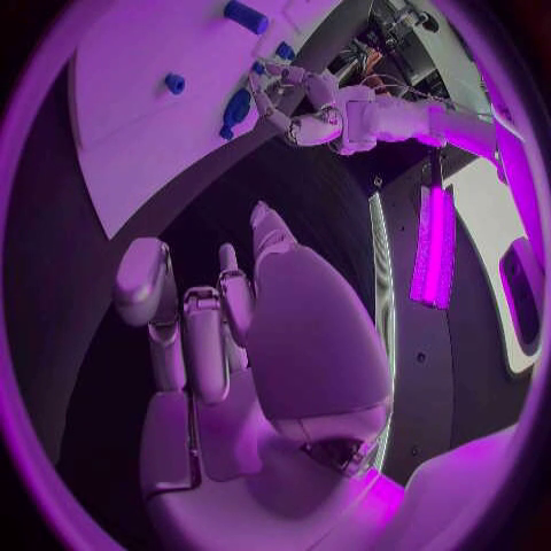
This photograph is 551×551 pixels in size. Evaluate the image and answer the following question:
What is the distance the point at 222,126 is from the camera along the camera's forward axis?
0.729 ft

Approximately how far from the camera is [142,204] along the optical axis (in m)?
0.169

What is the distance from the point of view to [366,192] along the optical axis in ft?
8.928

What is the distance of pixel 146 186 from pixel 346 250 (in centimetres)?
171.1

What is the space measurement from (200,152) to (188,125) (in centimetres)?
7.3

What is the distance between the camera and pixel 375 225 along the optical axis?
231.7cm

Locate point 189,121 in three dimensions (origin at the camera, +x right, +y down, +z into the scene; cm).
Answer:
(-10.7, -16.1, 14.7)

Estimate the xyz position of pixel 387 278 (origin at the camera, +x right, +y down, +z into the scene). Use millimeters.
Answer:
(1599, 40, 1797)

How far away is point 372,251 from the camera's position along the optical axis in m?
2.109

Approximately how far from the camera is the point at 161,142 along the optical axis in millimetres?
129

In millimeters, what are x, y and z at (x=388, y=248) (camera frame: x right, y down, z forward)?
(1775, -321, 1955)

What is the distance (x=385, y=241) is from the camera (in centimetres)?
205.0

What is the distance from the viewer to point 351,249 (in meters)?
1.653

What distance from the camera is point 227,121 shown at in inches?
8.16
